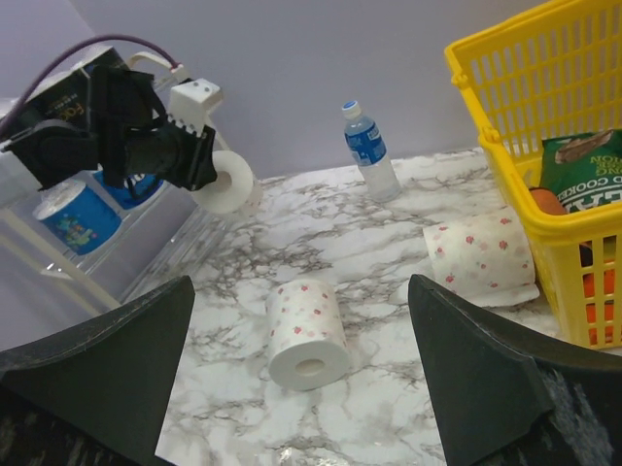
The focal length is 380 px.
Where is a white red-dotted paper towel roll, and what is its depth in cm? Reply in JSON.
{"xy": [480, 254], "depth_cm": 46.7}
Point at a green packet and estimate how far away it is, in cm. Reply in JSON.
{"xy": [581, 164], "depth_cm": 51.8}
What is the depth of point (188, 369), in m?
0.670
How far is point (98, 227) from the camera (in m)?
0.720
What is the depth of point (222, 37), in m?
0.830
